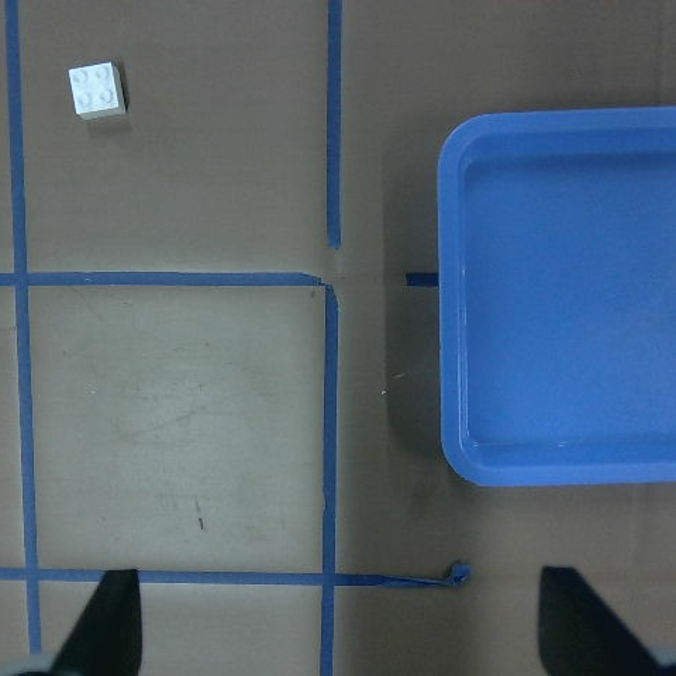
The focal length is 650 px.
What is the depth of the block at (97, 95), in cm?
45.9
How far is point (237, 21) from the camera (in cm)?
48.2
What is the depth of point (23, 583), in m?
0.53
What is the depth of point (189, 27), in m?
0.48
